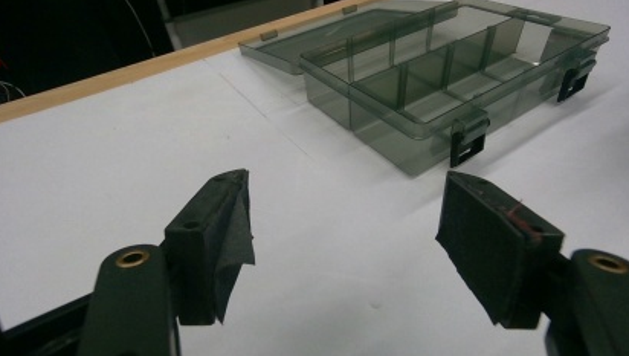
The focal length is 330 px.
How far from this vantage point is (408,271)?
163 millimetres

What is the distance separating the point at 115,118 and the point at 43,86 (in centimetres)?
154.5

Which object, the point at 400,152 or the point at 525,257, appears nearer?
the point at 525,257

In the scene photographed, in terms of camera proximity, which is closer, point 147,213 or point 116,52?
point 147,213

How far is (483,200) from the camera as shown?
0.080m

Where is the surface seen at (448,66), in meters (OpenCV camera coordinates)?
(0.107, -0.089, 0.264)

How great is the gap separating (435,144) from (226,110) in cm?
17.9

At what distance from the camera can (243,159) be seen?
0.777 feet

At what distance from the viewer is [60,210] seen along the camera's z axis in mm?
214

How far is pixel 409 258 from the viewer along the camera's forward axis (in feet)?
0.551

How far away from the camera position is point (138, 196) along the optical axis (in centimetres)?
21.8

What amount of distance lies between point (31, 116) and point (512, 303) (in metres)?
0.403

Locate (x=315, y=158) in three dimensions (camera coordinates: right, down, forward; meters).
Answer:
(0.001, -0.014, 0.232)

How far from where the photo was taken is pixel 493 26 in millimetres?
269

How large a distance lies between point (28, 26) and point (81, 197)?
1.561m

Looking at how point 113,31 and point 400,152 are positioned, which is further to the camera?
point 113,31

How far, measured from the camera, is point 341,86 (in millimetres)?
225

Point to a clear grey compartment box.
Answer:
(448, 80)
